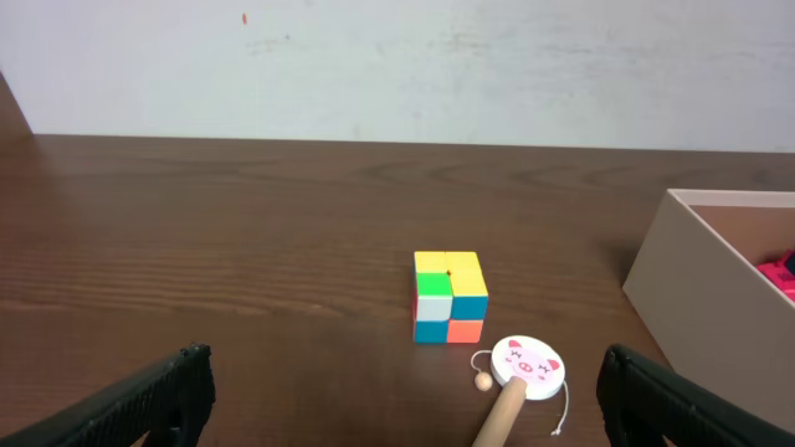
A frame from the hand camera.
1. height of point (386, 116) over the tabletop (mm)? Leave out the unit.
40
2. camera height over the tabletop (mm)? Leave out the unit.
247
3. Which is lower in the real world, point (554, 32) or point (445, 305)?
point (445, 305)
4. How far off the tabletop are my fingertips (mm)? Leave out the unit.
166
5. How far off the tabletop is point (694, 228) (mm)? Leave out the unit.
98
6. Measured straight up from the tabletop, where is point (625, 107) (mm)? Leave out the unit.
66
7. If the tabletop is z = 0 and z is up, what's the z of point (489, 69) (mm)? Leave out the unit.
111
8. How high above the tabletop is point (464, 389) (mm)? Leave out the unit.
0
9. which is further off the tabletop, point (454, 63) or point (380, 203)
point (454, 63)
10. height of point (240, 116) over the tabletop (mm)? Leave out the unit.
35
